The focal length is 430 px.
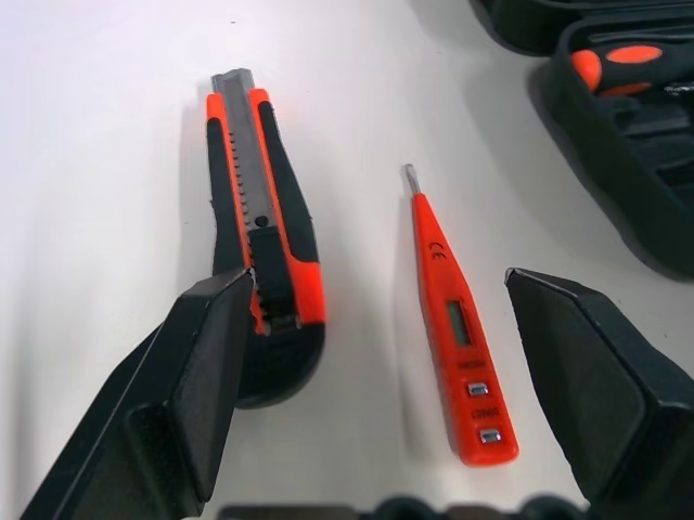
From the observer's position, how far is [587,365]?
7.1 cm

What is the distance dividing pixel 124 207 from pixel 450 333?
13.1 centimetres

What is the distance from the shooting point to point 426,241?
0.535 ft

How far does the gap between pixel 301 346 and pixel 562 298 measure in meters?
0.083

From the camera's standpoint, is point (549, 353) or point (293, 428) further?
point (293, 428)

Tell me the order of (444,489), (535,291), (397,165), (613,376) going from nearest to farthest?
(613,376)
(535,291)
(444,489)
(397,165)

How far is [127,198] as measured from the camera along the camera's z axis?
0.167m

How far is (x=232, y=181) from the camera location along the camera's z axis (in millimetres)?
166

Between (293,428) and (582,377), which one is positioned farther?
(293,428)

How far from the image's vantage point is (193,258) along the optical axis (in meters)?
0.157

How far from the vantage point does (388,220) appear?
0.566 ft

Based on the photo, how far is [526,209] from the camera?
180mm

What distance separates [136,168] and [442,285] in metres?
0.131

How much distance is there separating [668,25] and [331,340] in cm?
23.3

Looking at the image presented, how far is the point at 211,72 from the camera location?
0.204 metres

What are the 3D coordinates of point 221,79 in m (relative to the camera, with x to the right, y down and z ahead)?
(-0.058, -0.085, 0.199)

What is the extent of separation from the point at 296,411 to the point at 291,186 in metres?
0.081

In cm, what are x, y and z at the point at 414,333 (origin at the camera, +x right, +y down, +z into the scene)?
(2.4, 2.5, 15.1)

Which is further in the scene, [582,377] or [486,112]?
[486,112]

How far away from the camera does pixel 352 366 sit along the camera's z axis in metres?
0.144

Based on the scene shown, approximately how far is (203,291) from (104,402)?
2.6cm

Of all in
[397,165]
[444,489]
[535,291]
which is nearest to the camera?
[535,291]

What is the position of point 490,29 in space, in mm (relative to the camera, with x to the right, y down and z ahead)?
(81, -130, 237)
